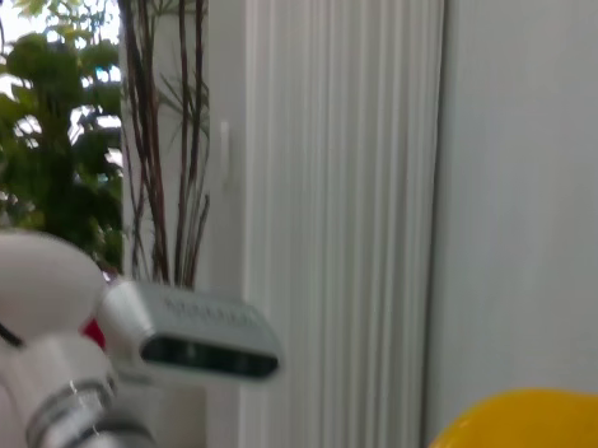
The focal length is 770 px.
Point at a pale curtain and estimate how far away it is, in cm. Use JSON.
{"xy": [345, 191], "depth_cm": 152.2}
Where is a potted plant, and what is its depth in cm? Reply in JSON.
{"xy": [66, 115], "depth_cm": 281.2}
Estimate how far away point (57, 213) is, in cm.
289.8
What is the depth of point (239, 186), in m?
1.51
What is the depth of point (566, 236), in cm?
106.5
